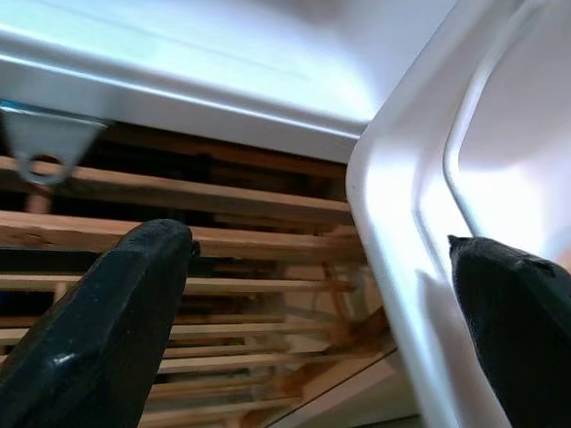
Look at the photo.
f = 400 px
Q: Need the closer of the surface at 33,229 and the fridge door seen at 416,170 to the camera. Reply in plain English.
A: In this photo, of the surface at 33,229 and the fridge door seen at 416,170, the one closer to the camera is the fridge door seen at 416,170.
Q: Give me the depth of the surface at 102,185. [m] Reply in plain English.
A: The image puts the surface at 102,185 at a depth of 0.189 meters.
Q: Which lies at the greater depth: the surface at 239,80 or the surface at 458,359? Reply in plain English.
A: Of the two, the surface at 239,80 and the surface at 458,359, the farther is the surface at 239,80.
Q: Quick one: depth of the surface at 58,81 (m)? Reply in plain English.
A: The surface at 58,81 lies at roughly 0.164 meters from the camera.
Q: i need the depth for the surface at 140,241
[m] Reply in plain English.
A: The depth of the surface at 140,241 is 0.081 meters.
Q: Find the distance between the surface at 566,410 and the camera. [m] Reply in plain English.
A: In camera coordinates, the surface at 566,410 has a depth of 0.065 meters.
